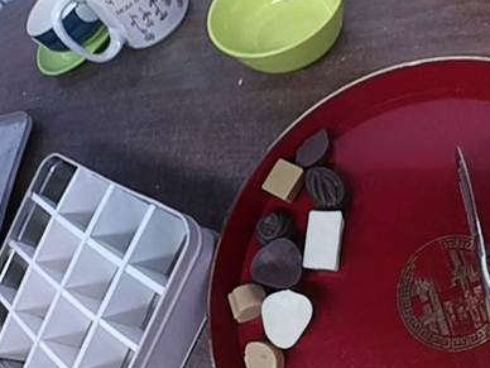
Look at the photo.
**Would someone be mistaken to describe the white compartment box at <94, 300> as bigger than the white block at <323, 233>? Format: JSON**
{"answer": "no"}

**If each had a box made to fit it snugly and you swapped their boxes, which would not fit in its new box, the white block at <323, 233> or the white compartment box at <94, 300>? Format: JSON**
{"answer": "the white compartment box"}

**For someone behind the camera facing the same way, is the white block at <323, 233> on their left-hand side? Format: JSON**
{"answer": "no"}

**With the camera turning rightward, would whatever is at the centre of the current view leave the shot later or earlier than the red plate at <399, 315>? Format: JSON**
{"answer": "earlier"}

